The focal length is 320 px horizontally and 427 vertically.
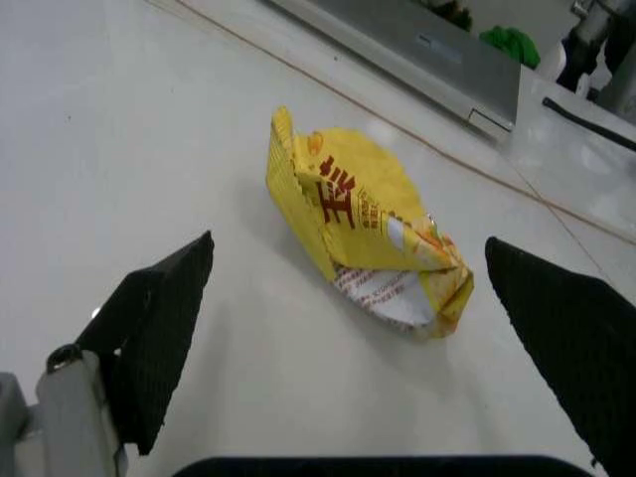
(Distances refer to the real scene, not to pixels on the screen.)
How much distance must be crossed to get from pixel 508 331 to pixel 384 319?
0.077 meters

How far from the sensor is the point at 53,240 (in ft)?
0.431

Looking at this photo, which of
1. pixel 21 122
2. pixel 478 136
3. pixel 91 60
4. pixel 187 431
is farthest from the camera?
pixel 478 136

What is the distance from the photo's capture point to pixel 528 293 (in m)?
0.101

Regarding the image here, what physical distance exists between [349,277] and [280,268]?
3.3 cm

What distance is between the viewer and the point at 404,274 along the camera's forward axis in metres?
0.128

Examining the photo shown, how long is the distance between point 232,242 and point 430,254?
9.0 centimetres

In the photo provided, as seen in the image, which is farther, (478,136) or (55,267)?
(478,136)

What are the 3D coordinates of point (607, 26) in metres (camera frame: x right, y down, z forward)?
(0.486, -0.268, 0.537)

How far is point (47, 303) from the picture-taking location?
0.385 feet

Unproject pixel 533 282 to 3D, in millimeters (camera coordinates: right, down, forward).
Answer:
(67, 10, 99)

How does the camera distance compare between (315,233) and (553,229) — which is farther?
(553,229)

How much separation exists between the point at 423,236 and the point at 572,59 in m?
0.661

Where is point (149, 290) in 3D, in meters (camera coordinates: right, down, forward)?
(-0.043, 0.010, 0.083)

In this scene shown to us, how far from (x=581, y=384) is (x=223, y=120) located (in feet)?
0.645

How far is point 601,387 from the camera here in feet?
0.249

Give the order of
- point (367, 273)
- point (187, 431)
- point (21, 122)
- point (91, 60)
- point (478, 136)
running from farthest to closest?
point (478, 136)
point (91, 60)
point (21, 122)
point (367, 273)
point (187, 431)

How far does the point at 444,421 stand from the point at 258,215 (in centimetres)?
11.2

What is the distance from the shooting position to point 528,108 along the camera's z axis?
35.3 centimetres

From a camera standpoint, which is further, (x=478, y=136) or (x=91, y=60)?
(x=478, y=136)

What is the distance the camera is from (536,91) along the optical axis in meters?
0.397

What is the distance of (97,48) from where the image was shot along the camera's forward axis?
0.217 metres

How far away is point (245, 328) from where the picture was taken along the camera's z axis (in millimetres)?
131
